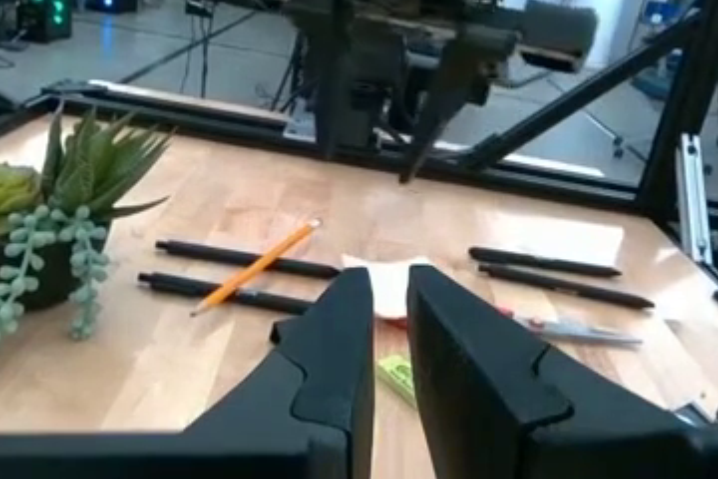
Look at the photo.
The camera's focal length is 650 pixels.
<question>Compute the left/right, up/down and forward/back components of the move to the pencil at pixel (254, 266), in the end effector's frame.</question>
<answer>Left by 62 mm; down by 167 mm; forward by 321 mm.</answer>
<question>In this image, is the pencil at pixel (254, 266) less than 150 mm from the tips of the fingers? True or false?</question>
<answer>False.</answer>
